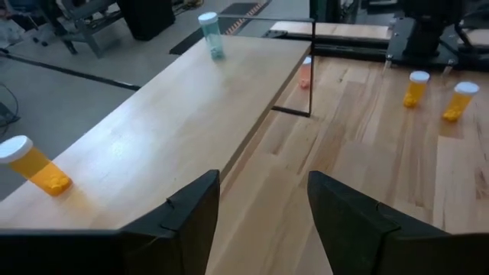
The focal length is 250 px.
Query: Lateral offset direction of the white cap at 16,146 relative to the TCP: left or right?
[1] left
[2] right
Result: 1
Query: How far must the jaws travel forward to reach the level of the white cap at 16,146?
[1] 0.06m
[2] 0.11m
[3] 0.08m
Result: 2
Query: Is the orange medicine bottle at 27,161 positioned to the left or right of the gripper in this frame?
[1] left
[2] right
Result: 1
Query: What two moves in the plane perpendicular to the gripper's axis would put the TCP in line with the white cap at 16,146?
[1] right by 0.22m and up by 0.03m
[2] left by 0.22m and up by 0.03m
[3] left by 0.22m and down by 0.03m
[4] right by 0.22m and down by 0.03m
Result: 3
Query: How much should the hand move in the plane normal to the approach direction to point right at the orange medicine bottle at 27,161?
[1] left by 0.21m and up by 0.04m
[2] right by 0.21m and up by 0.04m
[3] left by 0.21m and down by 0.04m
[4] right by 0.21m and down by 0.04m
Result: 3
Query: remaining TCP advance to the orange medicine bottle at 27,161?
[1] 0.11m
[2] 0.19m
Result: 1
